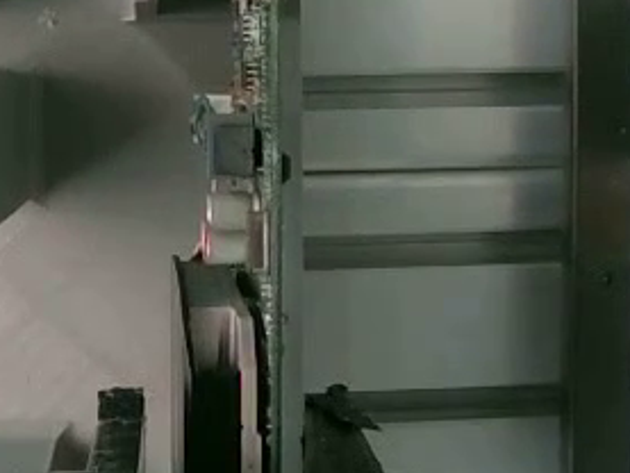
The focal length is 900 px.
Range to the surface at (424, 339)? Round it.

0.24 m

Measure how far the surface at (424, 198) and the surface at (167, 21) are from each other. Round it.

0.08 m

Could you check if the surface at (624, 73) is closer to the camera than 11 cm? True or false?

false

